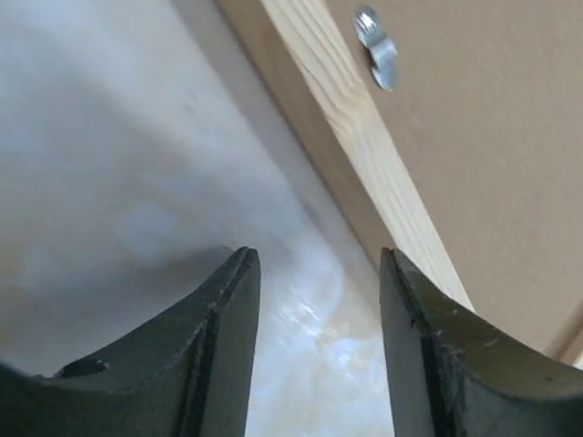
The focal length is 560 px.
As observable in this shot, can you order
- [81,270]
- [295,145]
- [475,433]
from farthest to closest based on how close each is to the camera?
1. [295,145]
2. [81,270]
3. [475,433]

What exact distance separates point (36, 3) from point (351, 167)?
8.1 cm

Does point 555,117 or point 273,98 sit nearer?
point 273,98

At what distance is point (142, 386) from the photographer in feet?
0.206

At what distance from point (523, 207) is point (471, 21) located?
0.078m

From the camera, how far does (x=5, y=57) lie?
0.368ft

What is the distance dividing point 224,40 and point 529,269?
0.526 ft

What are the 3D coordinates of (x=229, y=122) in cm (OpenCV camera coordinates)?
(-1.6, -2.5, 14.3)

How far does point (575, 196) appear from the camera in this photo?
231mm

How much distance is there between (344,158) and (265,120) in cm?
2.4

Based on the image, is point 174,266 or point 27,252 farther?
point 174,266

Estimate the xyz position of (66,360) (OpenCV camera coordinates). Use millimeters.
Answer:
(-54, 34, 137)

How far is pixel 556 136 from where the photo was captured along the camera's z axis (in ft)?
0.693

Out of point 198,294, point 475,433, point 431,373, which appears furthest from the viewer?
point 198,294

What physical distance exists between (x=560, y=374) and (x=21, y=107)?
4.33 inches

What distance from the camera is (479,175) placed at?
19.2 cm

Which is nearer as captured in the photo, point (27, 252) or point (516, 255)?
point (27, 252)

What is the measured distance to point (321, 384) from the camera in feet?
0.614

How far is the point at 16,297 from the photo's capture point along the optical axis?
0.127 m

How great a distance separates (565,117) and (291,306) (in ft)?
0.437

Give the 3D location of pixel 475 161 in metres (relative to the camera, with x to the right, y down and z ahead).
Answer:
(0.064, -0.020, 0.189)

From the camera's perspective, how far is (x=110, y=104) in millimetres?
126

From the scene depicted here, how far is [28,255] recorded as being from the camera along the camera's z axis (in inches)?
4.93
